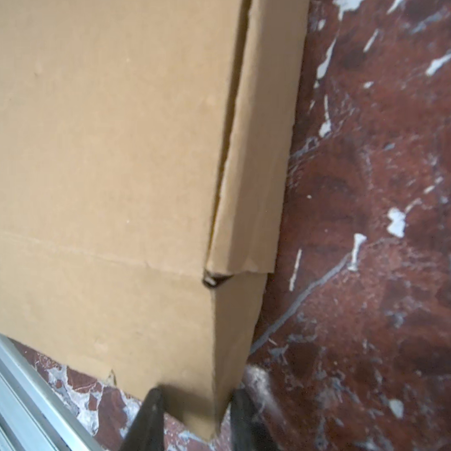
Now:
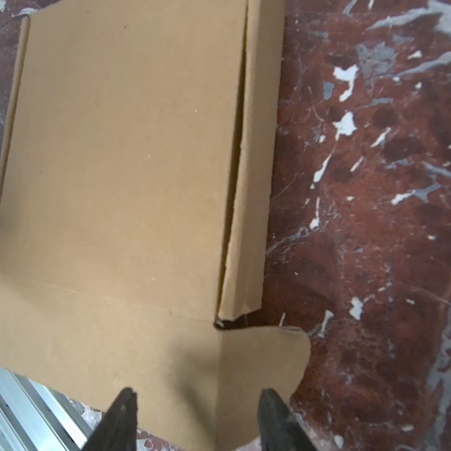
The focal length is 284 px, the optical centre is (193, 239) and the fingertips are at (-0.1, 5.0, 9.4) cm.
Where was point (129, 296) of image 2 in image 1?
[98, 245]
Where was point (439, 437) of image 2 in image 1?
out of view
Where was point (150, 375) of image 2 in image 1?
[133, 340]
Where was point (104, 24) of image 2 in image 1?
out of view
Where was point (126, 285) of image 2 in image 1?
[95, 231]
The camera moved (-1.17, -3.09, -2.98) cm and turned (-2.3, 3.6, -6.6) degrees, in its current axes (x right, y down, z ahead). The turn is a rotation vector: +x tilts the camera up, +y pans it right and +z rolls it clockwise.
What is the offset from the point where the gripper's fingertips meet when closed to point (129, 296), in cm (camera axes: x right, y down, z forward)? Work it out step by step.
Same point in image 1: (98, 245)
Lens distortion: small
Corrected for the turn = (98, 245) rotated by (2.3, -3.6, 6.6) degrees = (78, 221)
Disparity in y = 221 - 296 = -75 px
Pixels from centre = 221 - 239 = -18 px
Depth = (focal length * move down - pixels from centre * move ahead) / disparity = (284 * (-3.09) - (-18) * (-2.98)) / (-75) = (-877.56 - 53.64) / (-75) = -931.2 / (-75) = 12.4 cm
Right of the camera ~ -2.8 cm
Down from the camera ~ 2.3 cm
From the fingertips = (right, down, depth) - fingertips = (-2.8, 2.3, 12.4) - (-0.1, 5.0, 9.4) = (-2.7, -2.7, 3.0) cm
Between the fingers? no
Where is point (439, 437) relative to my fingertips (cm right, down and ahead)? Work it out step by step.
Same point in image 1: out of view, so can't triangulate
Depth ~ 11.1 cm
Right of the camera ~ 9.7 cm
Down from the camera ~ 7.3 cm
From the fingertips = (right, down, depth) - fingertips = (9.7, 7.3, 11.1) - (-0.1, 5.0, 9.4) = (9.8, 2.3, 1.7) cm
Between the fingers? no
